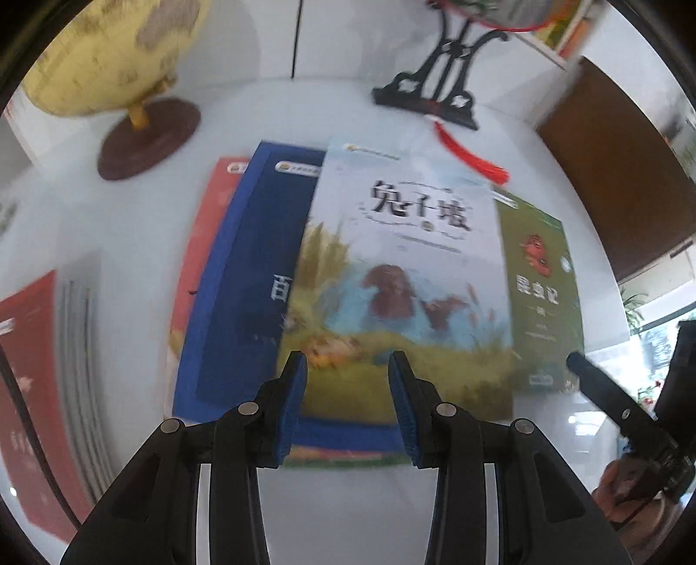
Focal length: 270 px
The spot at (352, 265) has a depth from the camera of 17.4cm.
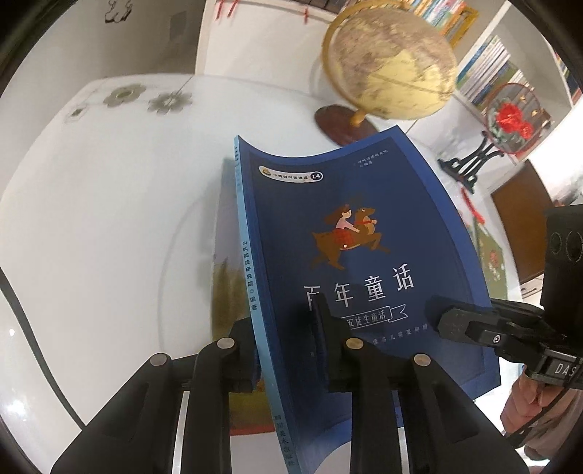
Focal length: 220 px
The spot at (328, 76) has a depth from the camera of 26.9cm.
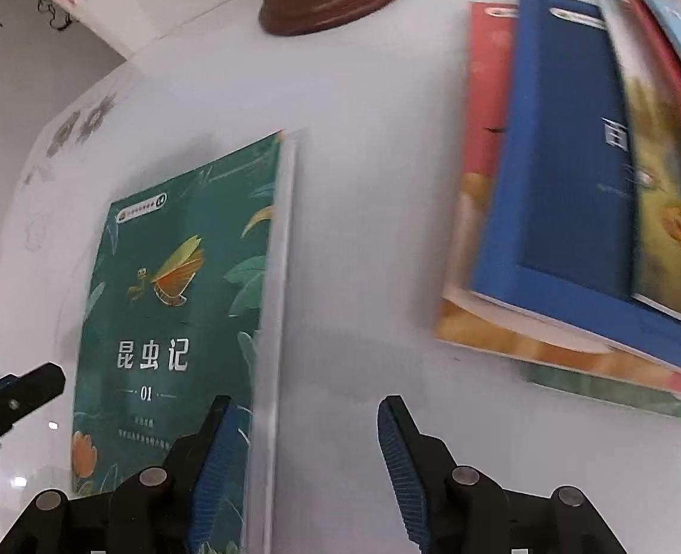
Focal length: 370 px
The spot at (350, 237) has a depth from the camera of 17.6cm.
